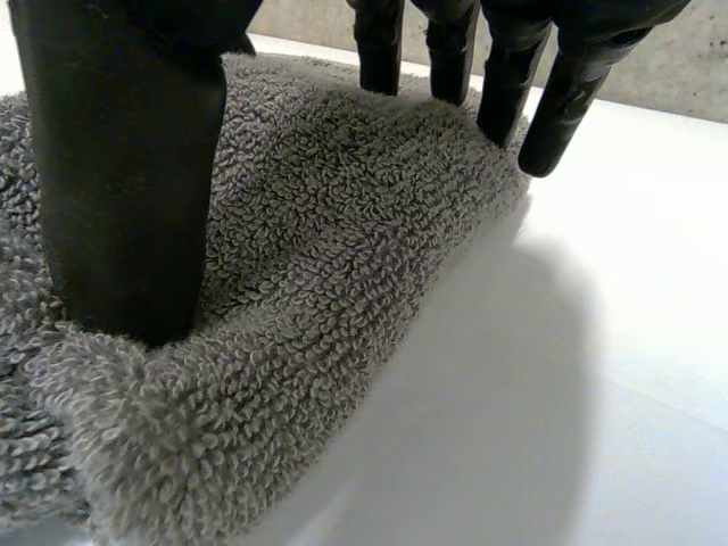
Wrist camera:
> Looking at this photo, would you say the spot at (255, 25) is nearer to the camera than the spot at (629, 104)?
no
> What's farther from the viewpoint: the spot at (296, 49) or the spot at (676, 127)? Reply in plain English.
That would be the spot at (296, 49).
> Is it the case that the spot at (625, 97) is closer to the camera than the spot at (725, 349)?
no
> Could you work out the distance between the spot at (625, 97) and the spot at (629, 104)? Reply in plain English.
It's about 10mm.
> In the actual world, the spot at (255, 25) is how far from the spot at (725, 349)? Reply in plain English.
Approximately 883mm.
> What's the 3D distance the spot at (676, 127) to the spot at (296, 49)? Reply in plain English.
That's roughly 561mm.
